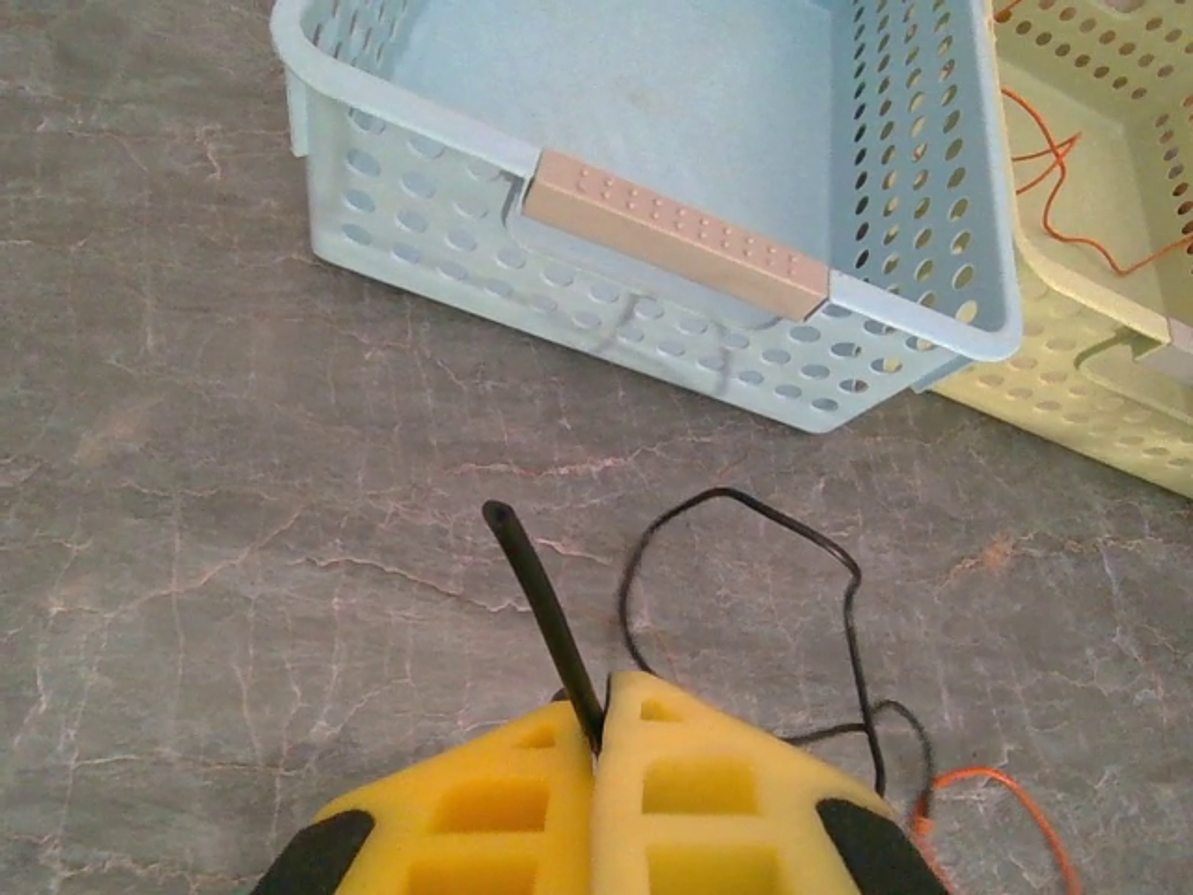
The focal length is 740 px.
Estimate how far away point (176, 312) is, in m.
0.213
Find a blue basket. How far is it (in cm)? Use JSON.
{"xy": [834, 129], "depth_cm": 34.8}
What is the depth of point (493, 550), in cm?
21.7
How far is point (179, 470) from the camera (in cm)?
19.6
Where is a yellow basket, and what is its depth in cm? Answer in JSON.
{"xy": [1100, 381], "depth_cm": 27.0}
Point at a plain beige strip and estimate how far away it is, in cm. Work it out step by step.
Position in the image: (573, 196)
Edges: (534, 181), (825, 297)
Apparent span = √((825 - 534)² + (297 - 181)²) = 313 px
True span ≈ 7.7 cm
Distance = focal length × true span / apparent span = 740 × 7.7 / 313 = 18.2 cm
